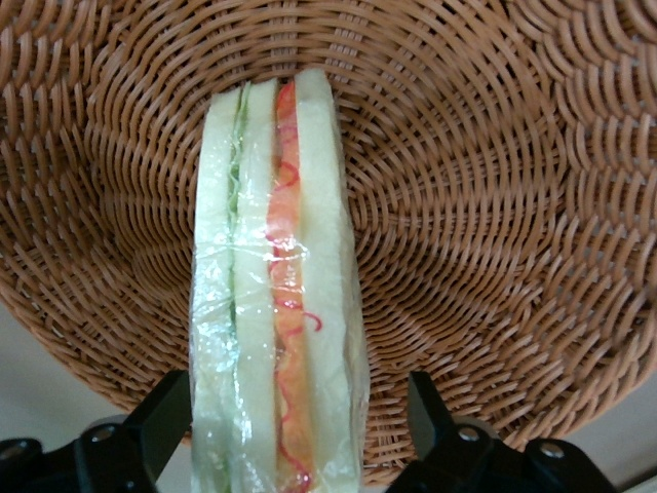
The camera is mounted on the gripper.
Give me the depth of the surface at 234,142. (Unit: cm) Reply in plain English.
I'd estimate 14cm.
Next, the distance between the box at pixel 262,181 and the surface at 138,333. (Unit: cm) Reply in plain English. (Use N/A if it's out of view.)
N/A
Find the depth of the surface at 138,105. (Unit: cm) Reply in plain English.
17cm.
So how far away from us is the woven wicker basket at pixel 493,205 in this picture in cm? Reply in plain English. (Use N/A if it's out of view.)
Approximately 17cm.
